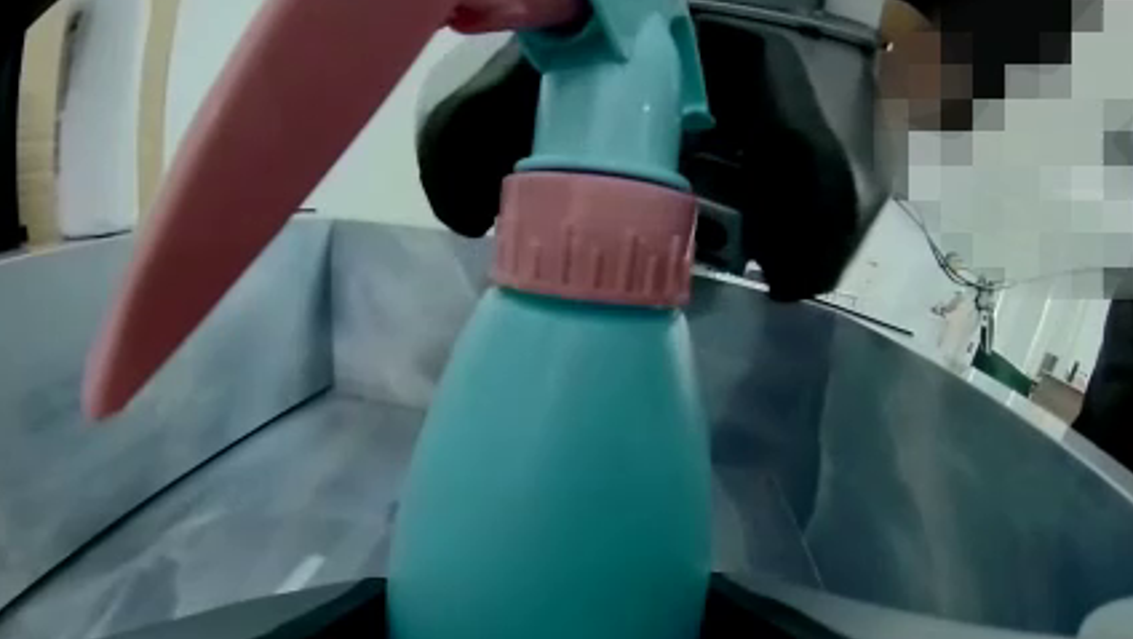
The maximum extent of the pink collar is roughly 0.03 m.
The pink collar is roughly 0.02 m across.
As far as I can tell, the pink collar is 0.06 m from the camera.
